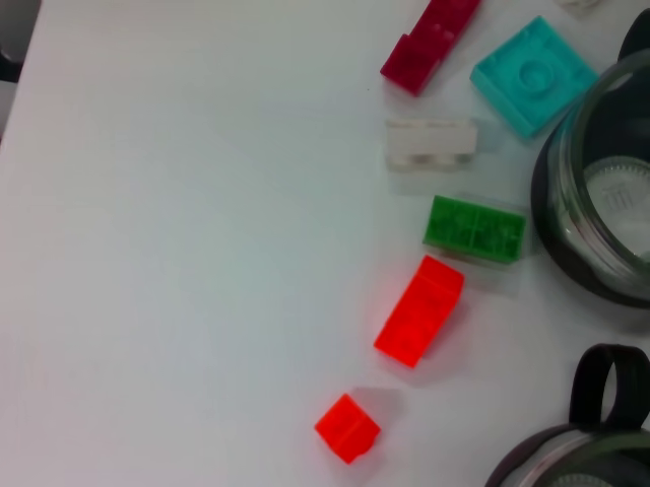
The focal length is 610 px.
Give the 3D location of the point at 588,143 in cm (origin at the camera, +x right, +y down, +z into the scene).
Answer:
(8.7, -3.5, 20.9)

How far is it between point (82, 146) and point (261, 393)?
11.2 cm

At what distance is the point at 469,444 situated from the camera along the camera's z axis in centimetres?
20.2

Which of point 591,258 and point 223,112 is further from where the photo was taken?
point 223,112

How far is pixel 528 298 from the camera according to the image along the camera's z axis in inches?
8.37

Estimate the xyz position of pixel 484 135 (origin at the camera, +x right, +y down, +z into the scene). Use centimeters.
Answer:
(5.6, -4.1, 22.6)

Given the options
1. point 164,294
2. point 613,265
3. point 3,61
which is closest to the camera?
point 613,265

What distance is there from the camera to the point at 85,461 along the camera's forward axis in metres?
0.203

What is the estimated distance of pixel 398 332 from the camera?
7.97 inches

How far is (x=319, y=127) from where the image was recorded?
229 mm

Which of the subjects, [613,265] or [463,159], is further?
[463,159]

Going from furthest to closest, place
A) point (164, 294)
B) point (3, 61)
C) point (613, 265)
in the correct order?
point (3, 61), point (164, 294), point (613, 265)

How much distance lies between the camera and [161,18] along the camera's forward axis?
0.786ft

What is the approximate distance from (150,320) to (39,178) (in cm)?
6.8

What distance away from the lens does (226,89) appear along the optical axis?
23.3cm

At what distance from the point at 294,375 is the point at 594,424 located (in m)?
0.095

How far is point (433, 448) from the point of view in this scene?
0.202 metres

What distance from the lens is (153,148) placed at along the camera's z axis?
0.747 ft

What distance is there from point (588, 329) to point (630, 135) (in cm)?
6.8

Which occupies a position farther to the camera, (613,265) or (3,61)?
(3,61)

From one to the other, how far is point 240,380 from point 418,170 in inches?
3.84

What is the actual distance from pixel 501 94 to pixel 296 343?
113 mm

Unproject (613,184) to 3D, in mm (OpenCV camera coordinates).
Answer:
(100, -23, 220)
